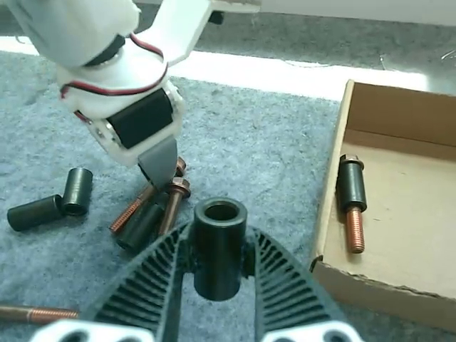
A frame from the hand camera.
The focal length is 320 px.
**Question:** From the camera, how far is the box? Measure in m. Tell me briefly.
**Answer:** The z-distance from the camera to the box is 0.175 m.

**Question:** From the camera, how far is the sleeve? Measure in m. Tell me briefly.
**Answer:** The z-distance from the camera to the sleeve is 0.113 m.

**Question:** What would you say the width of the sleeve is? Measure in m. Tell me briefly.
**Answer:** A grasp on the sleeve requires a jaw opening of about 0.018 m.

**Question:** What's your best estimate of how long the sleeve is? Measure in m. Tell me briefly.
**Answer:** Measured along its longest side, the sleeve is about 0.039 m.

